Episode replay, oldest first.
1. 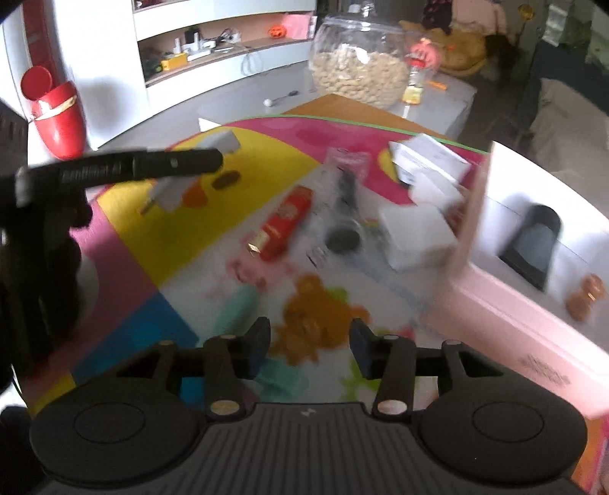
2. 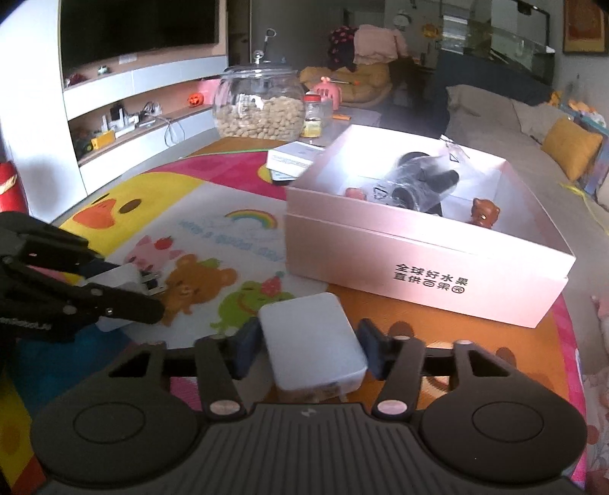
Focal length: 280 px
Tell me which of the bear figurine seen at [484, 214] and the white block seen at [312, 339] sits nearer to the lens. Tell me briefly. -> The white block is nearer.
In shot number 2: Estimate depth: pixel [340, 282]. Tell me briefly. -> Approximately 198mm.
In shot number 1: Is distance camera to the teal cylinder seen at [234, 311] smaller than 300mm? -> yes
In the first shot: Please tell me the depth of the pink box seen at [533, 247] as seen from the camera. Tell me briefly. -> Estimated at 203mm.
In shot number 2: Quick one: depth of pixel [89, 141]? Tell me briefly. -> 1466mm from the camera.
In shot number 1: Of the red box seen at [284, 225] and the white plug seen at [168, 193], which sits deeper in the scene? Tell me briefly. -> The red box lies farther out.
